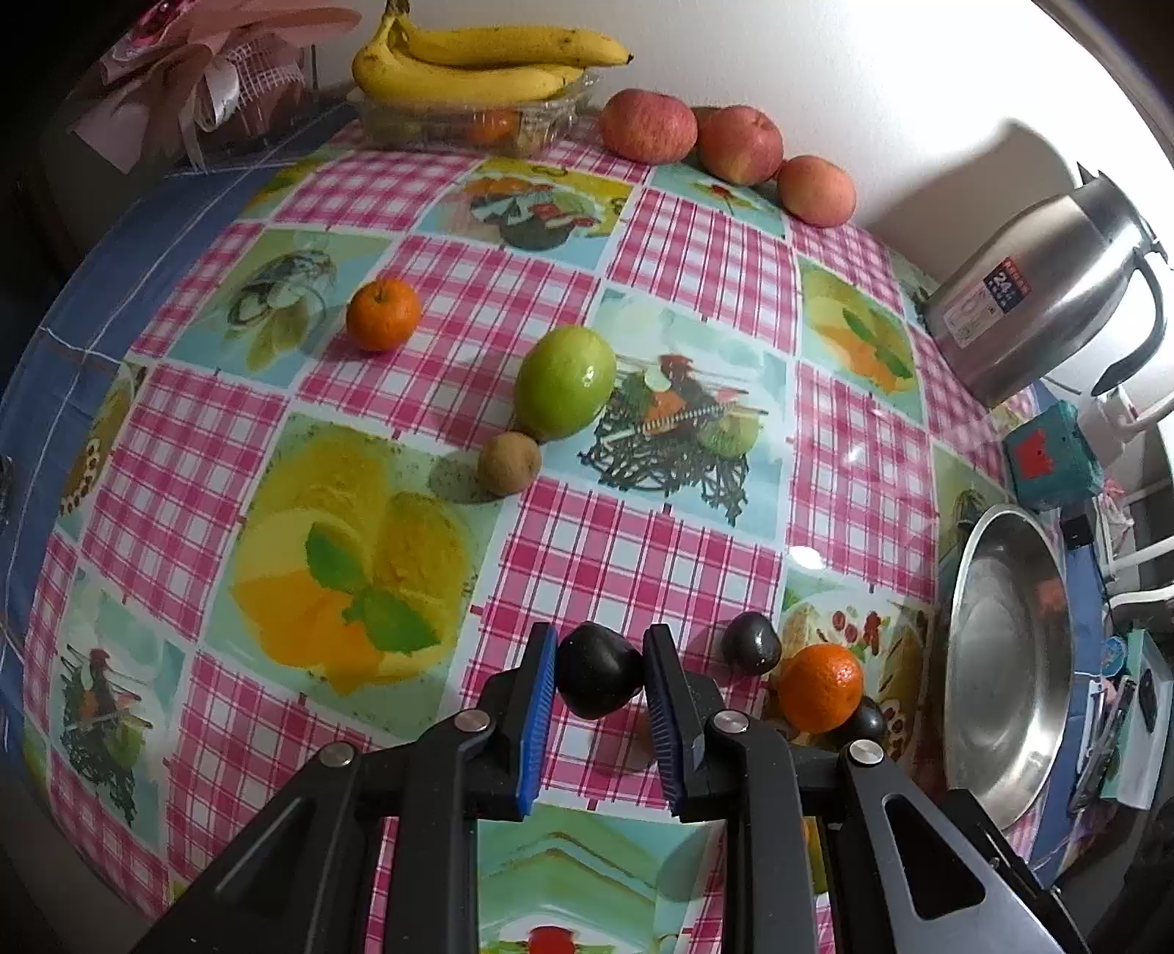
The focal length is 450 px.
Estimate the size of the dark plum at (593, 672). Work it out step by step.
Physical size ≈ 2.4 cm
Edges: (564, 702), (627, 639)
Apparent size = √((627 - 564)² + (702 - 639)²) = 89 px
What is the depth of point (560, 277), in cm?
22.3
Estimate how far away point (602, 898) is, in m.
0.137
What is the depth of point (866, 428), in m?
0.239
